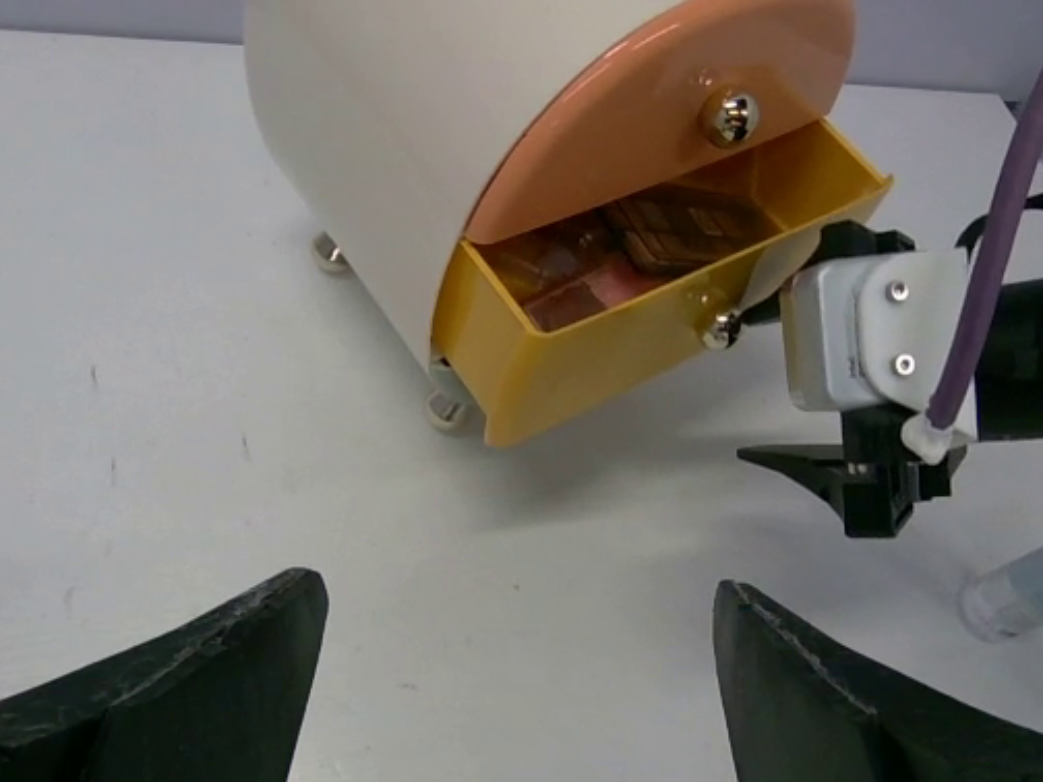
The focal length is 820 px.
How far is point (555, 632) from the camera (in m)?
0.428
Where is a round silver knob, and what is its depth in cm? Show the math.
Location: (727, 123)
Edge pixels: (708, 139), (752, 95)
Size in the image = sqrt((752 - 708)^2 + (139 - 95)^2) = 62 px
Real size ≈ 2.2 cm
Depth = focal length * real size / size in the image = 820 * 2.2 / 62 = 29.1 cm
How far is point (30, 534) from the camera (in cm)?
38.0
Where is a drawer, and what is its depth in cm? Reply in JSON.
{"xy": [530, 377], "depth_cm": 31.3}
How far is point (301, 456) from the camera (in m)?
0.434
